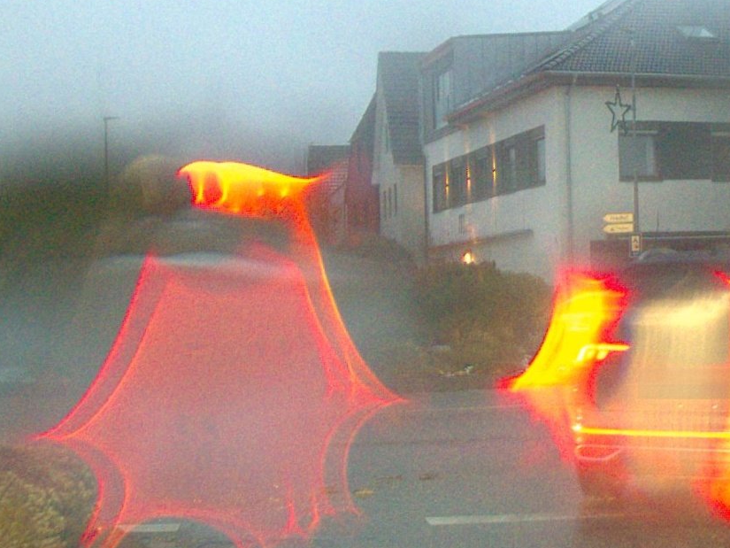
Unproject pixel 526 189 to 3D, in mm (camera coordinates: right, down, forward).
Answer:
(5097, -2523, 44709)

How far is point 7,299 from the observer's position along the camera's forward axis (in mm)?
19991

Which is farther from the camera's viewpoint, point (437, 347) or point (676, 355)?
point (437, 347)

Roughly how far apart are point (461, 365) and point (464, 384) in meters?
0.88

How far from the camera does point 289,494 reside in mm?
9914

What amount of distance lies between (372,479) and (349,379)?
727 centimetres

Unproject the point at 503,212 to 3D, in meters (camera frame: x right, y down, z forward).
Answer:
(4.57, -1.95, 47.08)

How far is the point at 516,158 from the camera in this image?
46810 millimetres

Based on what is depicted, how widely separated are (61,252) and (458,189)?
33.9 metres

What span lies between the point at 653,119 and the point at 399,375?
26.6m

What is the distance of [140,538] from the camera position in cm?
792

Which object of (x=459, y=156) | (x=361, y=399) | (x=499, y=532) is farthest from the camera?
(x=459, y=156)

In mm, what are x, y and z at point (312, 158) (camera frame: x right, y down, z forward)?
(-2444, -5218, 68776)

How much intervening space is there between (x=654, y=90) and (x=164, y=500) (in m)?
34.9

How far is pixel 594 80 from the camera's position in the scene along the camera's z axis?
41.6 meters

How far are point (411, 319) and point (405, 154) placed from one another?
4182cm

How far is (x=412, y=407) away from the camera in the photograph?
1532cm

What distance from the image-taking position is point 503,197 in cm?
4677

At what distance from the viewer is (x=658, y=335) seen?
8.50 meters

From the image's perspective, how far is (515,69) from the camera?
5167 cm

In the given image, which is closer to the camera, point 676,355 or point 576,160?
point 676,355

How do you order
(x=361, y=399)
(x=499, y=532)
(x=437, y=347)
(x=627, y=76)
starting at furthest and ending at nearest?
(x=627, y=76) → (x=437, y=347) → (x=361, y=399) → (x=499, y=532)
